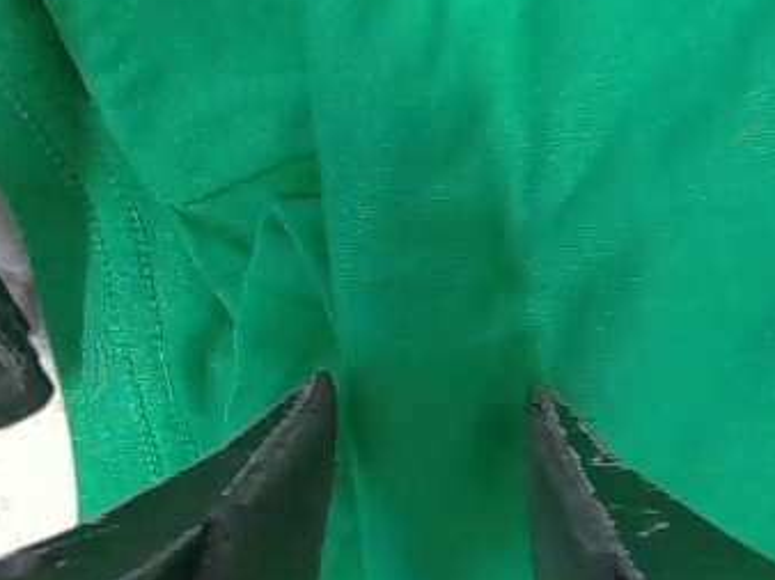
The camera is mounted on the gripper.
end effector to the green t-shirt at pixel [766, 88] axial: 34mm
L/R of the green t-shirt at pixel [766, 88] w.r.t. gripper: Right
